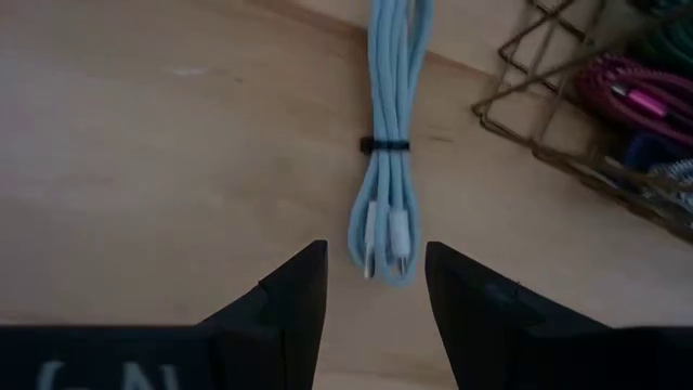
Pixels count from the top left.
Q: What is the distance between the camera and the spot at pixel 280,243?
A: Around 14.4 cm
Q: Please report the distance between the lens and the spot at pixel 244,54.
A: Around 13.0 cm
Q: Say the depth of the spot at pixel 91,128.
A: Around 12.5 cm
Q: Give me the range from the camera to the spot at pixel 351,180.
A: Around 14.5 cm
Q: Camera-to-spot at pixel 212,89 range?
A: Around 13.0 cm
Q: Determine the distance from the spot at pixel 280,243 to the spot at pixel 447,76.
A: Around 9.8 cm
